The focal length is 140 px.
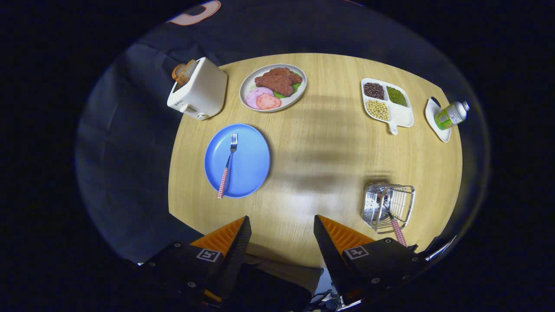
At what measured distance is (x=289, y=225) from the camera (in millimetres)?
325

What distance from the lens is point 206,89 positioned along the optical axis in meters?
0.325

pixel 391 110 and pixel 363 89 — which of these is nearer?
pixel 391 110

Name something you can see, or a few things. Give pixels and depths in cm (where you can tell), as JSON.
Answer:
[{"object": "blue plate", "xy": [249, 166], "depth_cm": 35.8}, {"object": "green bottle", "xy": [450, 114]}, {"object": "fork", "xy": [223, 181], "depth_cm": 35.1}, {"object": "wire cutlery holder", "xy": [389, 207]}, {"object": "white toaster", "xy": [199, 89], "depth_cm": 29.7}]

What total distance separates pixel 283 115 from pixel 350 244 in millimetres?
352

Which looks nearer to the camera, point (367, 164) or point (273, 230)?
point (367, 164)

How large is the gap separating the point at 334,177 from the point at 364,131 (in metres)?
0.146

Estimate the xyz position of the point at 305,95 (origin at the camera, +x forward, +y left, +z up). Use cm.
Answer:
(34.5, -6.5, 20.5)

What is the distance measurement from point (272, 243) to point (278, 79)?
0.536 m

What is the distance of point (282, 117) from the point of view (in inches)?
14.10

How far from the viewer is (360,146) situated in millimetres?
291

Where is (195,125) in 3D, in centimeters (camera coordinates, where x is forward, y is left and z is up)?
(46.0, 33.0, 16.0)

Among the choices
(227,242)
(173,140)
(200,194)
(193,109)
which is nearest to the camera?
(227,242)

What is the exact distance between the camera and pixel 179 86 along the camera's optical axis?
0.290 m

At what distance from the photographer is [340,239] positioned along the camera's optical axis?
3.33 inches

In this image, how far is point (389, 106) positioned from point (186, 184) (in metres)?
0.709

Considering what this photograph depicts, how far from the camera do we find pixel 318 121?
1.074 feet

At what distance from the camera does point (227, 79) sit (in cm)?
45.2
